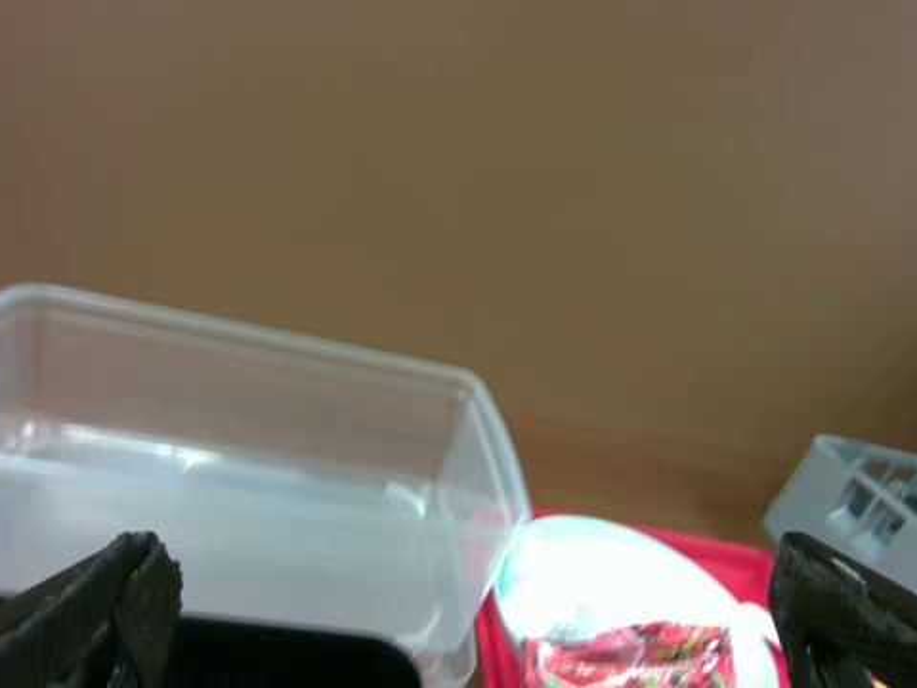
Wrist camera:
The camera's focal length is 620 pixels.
the red wrapper side relative to gripper (left/right) ... right
the red wrapper depth along approach from the jaw tips (m) ... 0.158
